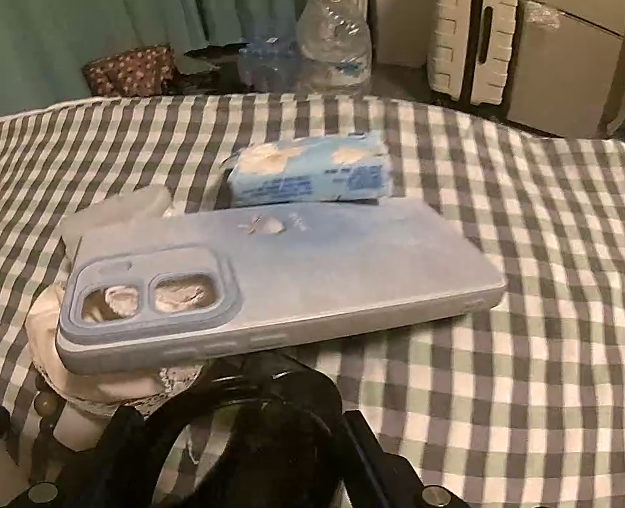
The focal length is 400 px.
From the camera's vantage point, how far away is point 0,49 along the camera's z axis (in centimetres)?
75.9

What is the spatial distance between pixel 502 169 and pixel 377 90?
4.445 ft

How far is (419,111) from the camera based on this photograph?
0.229 m

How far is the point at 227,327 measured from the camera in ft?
0.356

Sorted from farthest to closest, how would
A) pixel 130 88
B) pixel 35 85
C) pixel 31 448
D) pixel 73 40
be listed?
1. pixel 130 88
2. pixel 73 40
3. pixel 35 85
4. pixel 31 448

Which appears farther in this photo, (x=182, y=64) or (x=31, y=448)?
(x=182, y=64)

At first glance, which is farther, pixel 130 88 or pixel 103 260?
pixel 130 88

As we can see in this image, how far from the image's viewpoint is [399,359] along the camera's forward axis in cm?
14.7

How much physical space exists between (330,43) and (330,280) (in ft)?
3.931

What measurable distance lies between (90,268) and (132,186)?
0.111 m

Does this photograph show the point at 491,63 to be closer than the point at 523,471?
No

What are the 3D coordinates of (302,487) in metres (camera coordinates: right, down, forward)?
(-0.001, 0.066, 0.101)

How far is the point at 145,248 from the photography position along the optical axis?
135mm

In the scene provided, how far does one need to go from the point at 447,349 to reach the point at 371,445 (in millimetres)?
70

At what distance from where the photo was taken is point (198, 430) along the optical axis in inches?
5.09

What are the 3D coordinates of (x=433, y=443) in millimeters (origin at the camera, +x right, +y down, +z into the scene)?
(46, 65, 127)

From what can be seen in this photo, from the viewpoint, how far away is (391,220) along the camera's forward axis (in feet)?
0.548

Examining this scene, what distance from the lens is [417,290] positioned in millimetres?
131

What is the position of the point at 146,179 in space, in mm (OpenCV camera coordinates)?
(-96, -47, 222)

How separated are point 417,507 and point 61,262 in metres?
0.203

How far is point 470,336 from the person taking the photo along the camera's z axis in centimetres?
15.2

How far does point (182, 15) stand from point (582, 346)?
195.0cm

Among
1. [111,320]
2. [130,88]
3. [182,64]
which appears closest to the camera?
[111,320]
